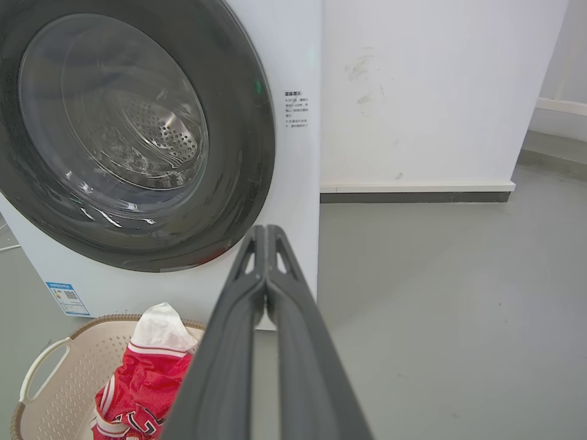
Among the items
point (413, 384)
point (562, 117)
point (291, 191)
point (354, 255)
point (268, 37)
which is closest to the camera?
point (268, 37)

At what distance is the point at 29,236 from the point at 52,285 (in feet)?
0.464

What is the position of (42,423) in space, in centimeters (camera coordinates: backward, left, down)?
(-42.5, 39.4, 32.2)

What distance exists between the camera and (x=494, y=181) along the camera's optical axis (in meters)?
1.101

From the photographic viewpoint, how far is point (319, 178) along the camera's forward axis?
45.3 cm

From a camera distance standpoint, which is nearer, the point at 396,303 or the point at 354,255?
the point at 396,303

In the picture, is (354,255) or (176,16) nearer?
(176,16)

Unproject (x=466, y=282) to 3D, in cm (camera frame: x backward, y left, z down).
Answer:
(-82.5, -43.9, 15.9)

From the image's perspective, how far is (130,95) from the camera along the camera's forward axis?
446 mm

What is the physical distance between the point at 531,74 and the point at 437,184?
40.0cm

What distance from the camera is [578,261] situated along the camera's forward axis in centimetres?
87.7

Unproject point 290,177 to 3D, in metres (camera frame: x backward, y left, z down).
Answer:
(-0.452, 0.006, -0.063)

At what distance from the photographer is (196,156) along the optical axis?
0.497m

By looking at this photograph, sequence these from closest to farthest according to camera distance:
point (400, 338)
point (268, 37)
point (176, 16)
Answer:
1. point (176, 16)
2. point (268, 37)
3. point (400, 338)

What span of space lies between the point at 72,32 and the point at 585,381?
3.420 feet

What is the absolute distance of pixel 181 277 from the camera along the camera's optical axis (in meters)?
0.584

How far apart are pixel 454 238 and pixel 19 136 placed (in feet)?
3.559

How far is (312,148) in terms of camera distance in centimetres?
42.5

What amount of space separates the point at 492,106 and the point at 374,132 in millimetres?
351

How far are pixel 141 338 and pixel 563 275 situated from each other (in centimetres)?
102.2

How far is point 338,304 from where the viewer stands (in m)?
0.771

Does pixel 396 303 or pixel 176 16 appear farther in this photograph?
pixel 396 303

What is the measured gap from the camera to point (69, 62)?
40.1cm
